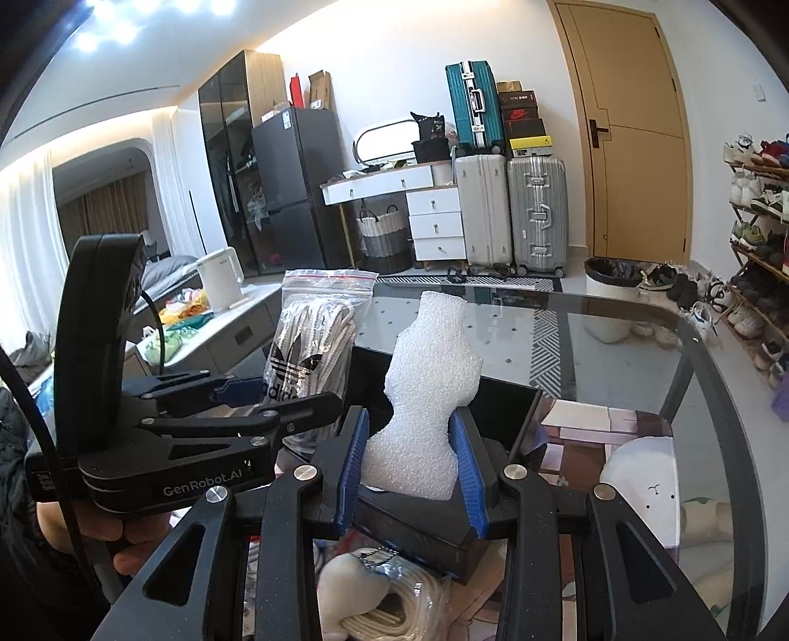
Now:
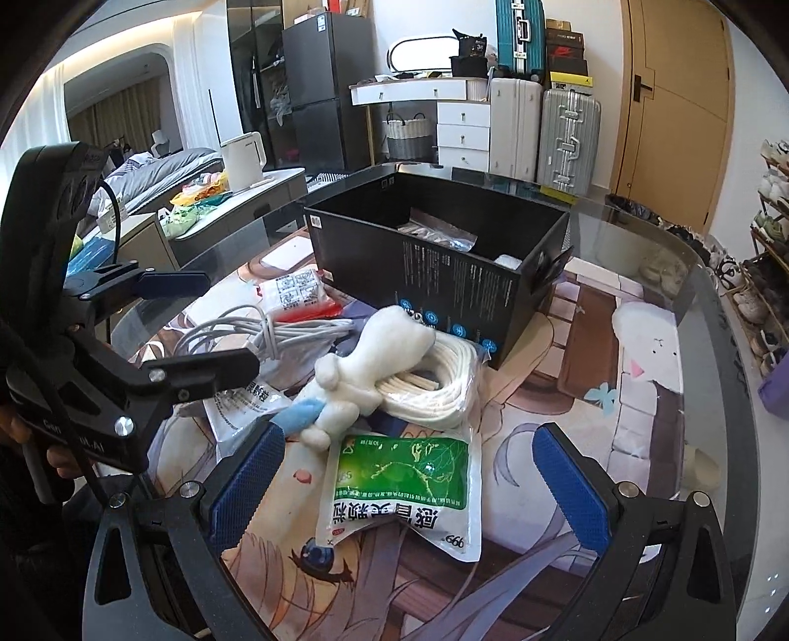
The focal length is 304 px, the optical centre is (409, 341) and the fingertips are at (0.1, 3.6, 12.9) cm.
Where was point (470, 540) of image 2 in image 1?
out of view
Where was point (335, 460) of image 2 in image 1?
out of view
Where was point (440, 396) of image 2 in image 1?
[400, 633]
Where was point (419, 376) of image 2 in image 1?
[381, 611]
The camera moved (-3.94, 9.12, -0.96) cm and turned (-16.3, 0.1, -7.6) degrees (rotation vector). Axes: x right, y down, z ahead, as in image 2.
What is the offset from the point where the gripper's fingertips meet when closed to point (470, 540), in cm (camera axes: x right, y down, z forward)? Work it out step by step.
In image 1: out of view, so can't triangulate
Estimated depth ≈ 11.0 cm
Right of the camera ≈ 2.7 cm
Down from the camera ≈ 8.7 cm
Offset = (right, down, depth) - fingertips = (2.7, 8.7, 11.0) - (0.1, 3.6, 12.9) = (2.6, 5.1, -1.9) cm
Between the fingers? no
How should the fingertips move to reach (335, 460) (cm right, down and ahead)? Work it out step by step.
In image 1: out of view, so can't triangulate
Estimated depth ≈ 14.2 cm
Right of the camera ≈ -3.8 cm
Down from the camera ≈ 6.0 cm
Offset = (right, down, depth) - fingertips = (-3.8, 6.0, 14.2) - (0.1, 3.6, 12.9) = (-3.9, 2.4, 1.3) cm
Between the fingers? no
